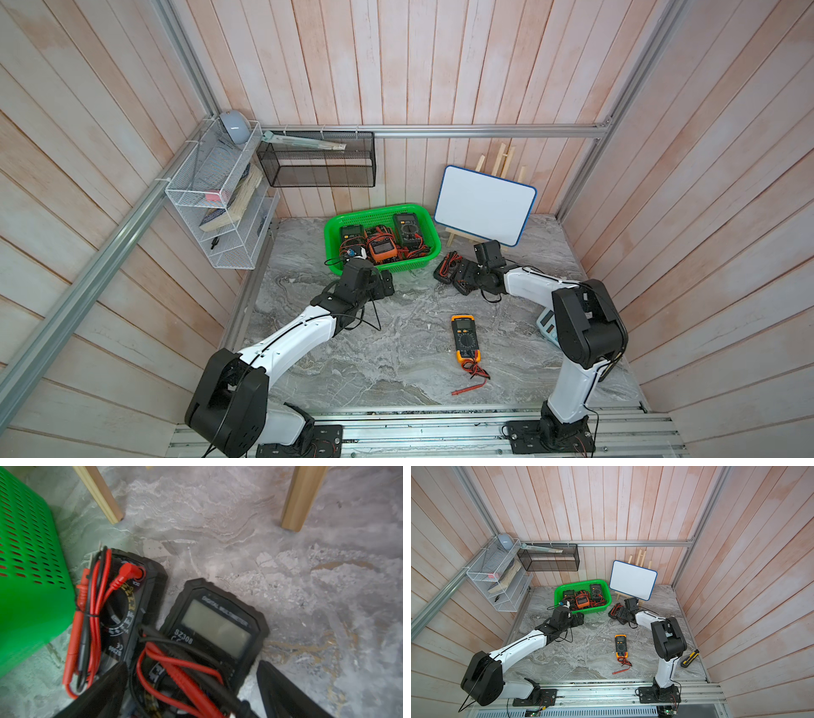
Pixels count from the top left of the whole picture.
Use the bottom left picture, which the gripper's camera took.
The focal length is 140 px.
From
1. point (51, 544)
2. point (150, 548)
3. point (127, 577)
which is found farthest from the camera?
point (51, 544)

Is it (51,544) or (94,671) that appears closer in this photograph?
(94,671)

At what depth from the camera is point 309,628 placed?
108 mm

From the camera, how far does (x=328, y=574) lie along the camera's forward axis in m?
0.11

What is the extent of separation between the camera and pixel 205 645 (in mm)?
94

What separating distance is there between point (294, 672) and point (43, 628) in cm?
23.6

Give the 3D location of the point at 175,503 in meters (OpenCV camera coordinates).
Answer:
(-0.020, -0.087, 0.152)

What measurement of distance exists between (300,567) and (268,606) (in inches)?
1.49

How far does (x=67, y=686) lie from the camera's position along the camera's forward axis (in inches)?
4.28

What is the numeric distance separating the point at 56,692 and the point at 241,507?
0.30m

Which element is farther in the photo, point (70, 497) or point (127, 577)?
point (70, 497)

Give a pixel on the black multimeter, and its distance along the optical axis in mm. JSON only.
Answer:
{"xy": [218, 623], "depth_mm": 97}

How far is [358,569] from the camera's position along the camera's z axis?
0.10 meters

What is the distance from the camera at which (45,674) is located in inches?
7.41

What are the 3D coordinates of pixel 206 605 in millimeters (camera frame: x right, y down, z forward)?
(9, 10, 101)

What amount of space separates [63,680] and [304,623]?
0.627 feet

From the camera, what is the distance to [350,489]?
0.352 feet

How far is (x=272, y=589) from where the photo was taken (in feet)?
0.39
